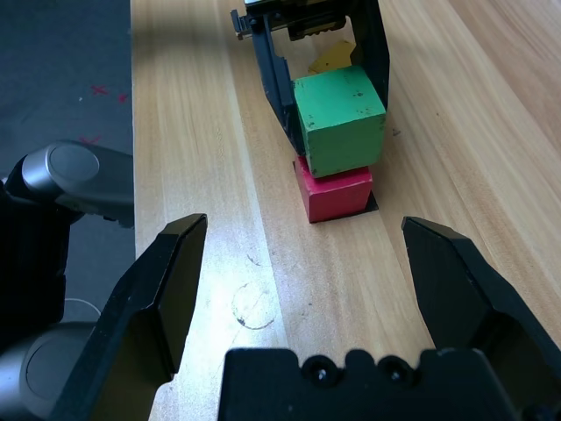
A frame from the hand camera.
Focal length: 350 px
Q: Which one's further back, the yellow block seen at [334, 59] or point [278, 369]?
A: The yellow block seen at [334, 59]
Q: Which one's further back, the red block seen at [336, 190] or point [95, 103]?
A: Point [95, 103]
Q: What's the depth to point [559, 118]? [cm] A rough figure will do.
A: Roughly 25 centimeters
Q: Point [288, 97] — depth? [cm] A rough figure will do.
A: Roughly 19 centimeters
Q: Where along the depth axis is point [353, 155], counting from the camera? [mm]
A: Roughly 195 millimeters
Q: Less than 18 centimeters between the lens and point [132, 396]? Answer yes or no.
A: Yes
